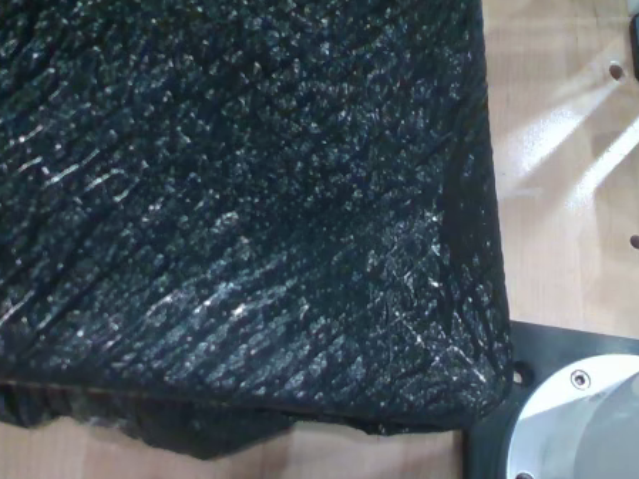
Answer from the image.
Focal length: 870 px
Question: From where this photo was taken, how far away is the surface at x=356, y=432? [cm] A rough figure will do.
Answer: Looks like 35 cm.

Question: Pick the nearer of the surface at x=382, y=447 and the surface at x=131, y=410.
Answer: The surface at x=131, y=410 is closest.

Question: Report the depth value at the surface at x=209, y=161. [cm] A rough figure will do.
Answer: 28 cm or so.

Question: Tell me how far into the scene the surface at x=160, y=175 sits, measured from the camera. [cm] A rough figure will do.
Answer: Estimated at 27 cm.

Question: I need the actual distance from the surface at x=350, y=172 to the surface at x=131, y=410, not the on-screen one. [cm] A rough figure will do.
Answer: It comes to 11 cm.

